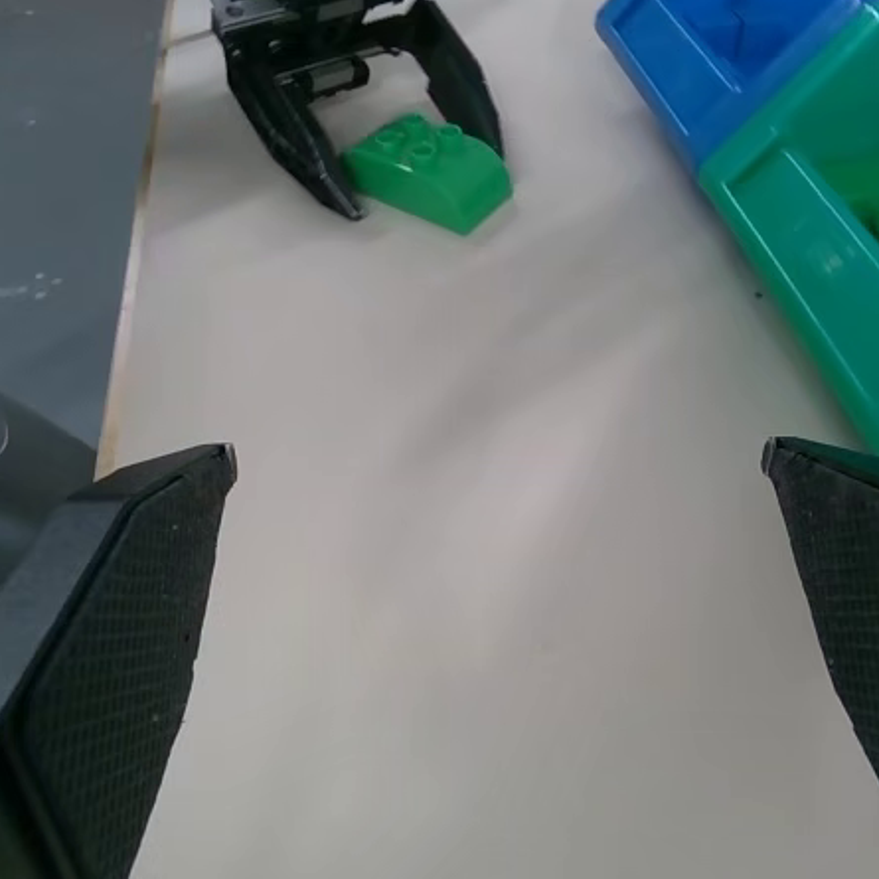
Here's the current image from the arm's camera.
Along its longest axis, how long is the block at (419, 166)? -> Roughly 5.7cm
how wide the block at (419, 166) is? -> Roughly 3.5cm
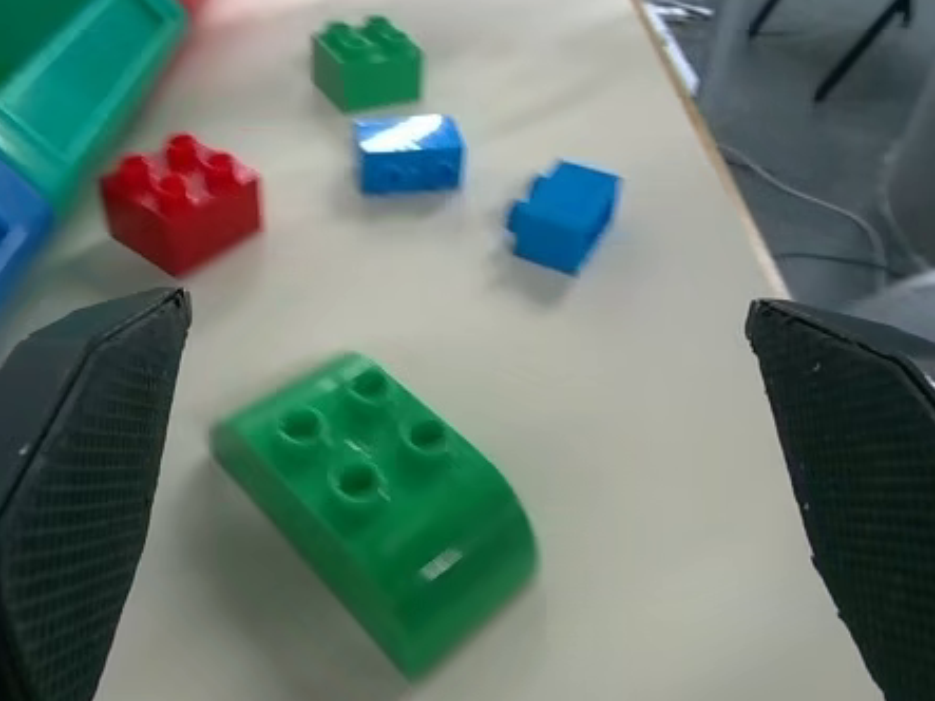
how wide the small blue studded plastic brick at (560, 224) is? -> Roughly 2.5cm
